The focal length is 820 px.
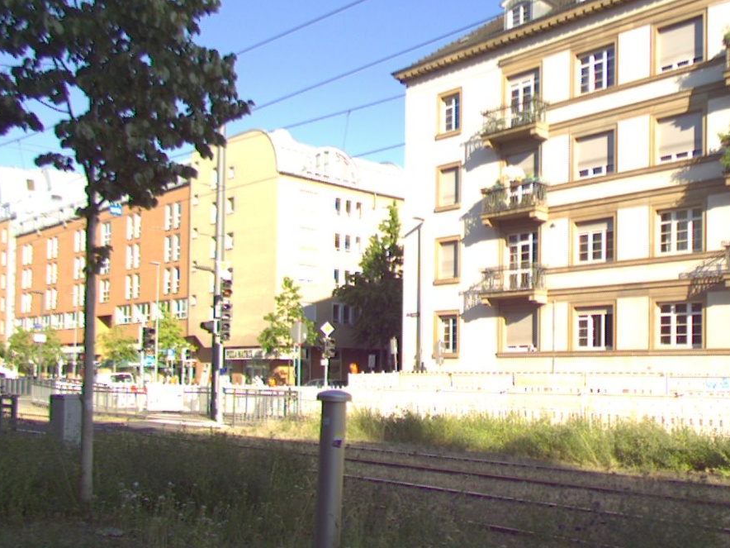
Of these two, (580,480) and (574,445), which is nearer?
(580,480)

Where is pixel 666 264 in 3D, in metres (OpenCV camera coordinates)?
(10.31, -0.36, 27.25)

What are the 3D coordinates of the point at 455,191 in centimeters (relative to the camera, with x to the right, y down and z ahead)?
(403, -353, 3636)

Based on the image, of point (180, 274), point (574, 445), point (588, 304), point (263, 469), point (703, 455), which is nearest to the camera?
point (263, 469)

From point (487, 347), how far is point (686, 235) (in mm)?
9806

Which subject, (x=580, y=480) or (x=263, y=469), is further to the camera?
(x=580, y=480)

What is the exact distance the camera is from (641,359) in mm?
27587

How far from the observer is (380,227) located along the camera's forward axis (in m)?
63.6

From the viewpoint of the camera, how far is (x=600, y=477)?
473 inches

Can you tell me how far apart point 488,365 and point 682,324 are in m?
8.03

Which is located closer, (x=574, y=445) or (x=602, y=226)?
(x=574, y=445)

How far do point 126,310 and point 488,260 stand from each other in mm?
55780

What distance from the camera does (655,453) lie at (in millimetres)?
12175

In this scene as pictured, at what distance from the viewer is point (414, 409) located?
2013 centimetres

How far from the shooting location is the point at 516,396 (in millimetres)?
20242

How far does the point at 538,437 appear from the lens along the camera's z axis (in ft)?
47.0

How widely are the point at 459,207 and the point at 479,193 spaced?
1271 mm

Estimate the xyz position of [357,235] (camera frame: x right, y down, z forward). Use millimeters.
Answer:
(-445, -2956, 66898)

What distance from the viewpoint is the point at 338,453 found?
16.8 m

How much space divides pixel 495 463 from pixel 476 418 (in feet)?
13.8

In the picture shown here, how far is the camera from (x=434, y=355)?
3404 cm

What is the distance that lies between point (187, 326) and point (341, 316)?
46.9ft

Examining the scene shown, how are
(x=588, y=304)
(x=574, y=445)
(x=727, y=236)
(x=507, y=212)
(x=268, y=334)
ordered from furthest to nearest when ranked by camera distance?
1. (x=268, y=334)
2. (x=507, y=212)
3. (x=588, y=304)
4. (x=727, y=236)
5. (x=574, y=445)
